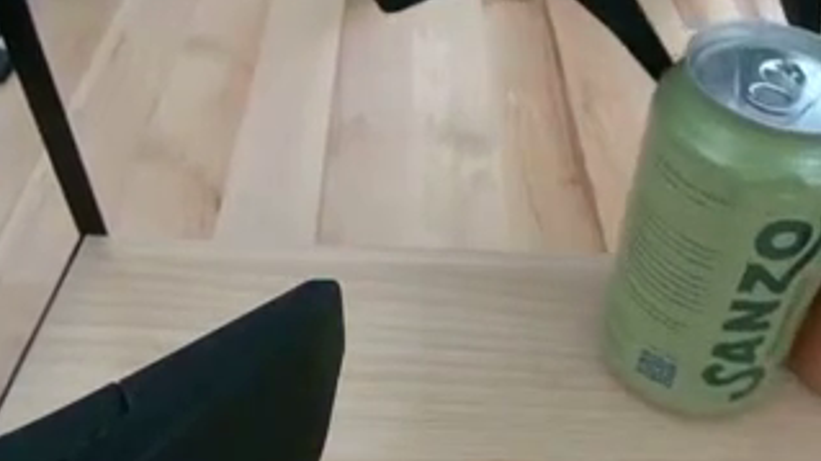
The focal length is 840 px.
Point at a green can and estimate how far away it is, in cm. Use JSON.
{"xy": [763, 132], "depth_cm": 21.8}
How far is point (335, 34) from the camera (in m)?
0.53
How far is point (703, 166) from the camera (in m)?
0.23
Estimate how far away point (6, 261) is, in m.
0.36
